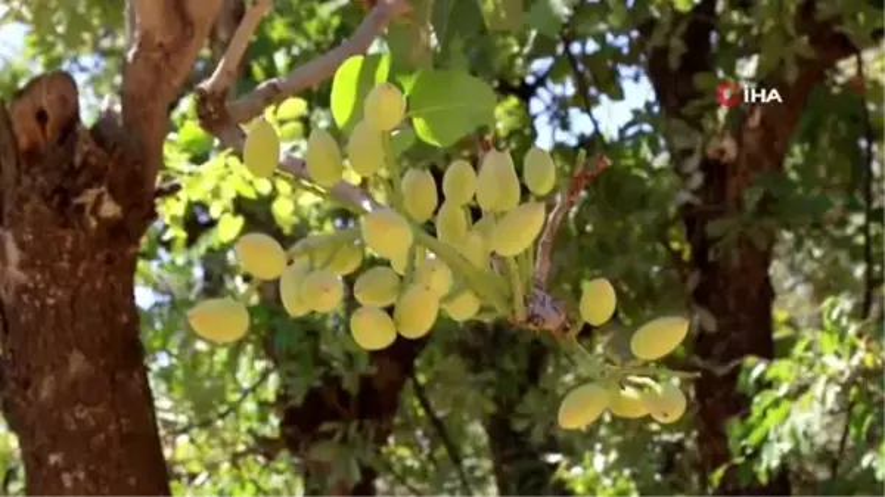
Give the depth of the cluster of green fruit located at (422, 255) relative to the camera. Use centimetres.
Somewhere near 73.7 centimetres.

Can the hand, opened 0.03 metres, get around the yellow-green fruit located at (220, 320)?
yes

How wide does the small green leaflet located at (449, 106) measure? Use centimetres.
That'd be about 3.9 centimetres.

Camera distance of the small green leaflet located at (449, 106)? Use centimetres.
Roughly 91.5 centimetres from the viewpoint.

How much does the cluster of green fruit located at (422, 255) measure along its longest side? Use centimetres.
Roughly 17.2 centimetres at its longest.

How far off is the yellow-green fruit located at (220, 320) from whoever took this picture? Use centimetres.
It's about 74.9 centimetres away.

